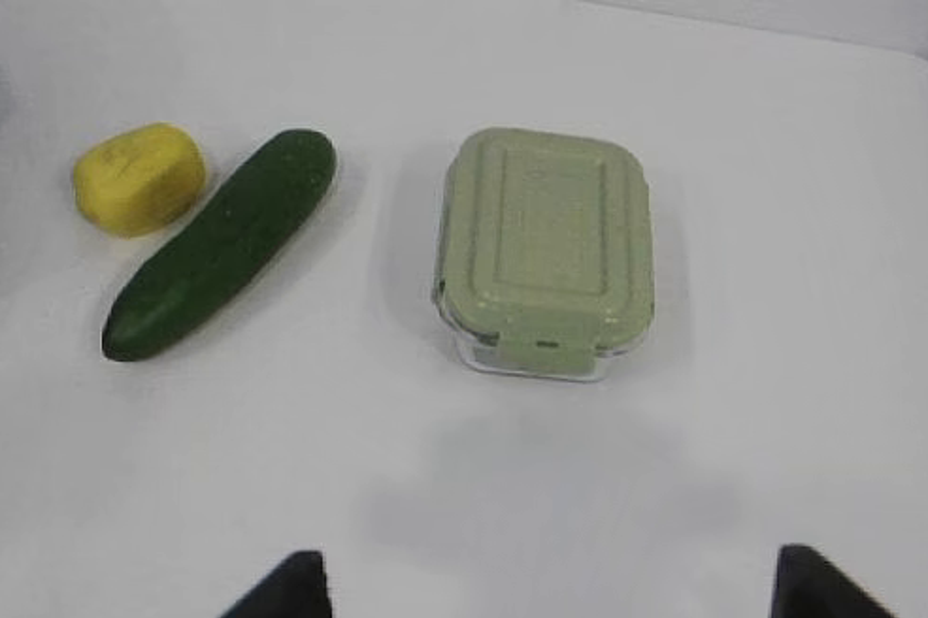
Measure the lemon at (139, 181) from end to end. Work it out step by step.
Physical size ≈ 6.7 cm
Edges: (75, 203), (204, 160)
Size in pixels = √((204 - 75)² + (203 - 160)²) = 136 px
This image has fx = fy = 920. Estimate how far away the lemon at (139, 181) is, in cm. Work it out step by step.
Depth = focal length × physical size / size in pixels = 920 × 6.7 / 136 = 45.3 cm
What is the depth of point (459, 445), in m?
0.457
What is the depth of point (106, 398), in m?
0.441
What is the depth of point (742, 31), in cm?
66.5
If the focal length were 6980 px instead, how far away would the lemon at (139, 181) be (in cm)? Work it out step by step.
Depth = focal length × physical size / size in pixels = 6980 × 6.7 / 136 = 343.9 cm
